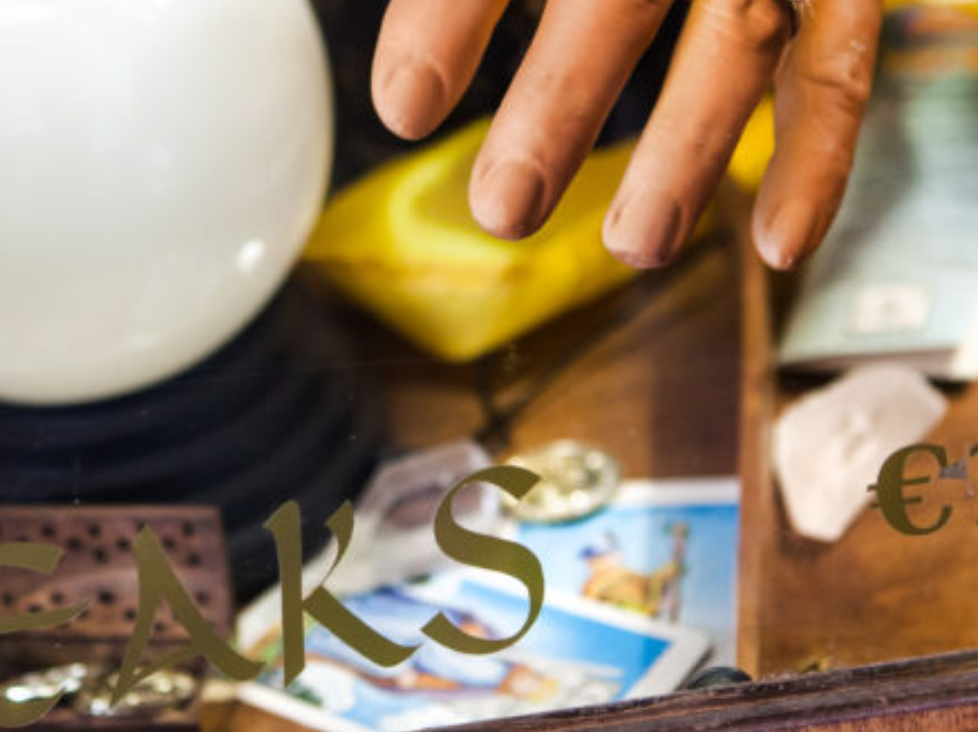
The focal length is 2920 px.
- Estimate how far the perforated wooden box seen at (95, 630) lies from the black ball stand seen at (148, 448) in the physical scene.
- ~2.1 inches
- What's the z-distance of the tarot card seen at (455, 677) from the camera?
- ~31.1 inches
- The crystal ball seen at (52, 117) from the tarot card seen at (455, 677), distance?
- ~7.5 inches
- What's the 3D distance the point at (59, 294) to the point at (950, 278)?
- ~9.5 inches
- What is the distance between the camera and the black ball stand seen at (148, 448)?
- ~30.8 inches
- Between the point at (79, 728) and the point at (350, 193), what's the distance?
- ~6.5 inches
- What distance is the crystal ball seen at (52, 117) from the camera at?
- ~28.6 inches
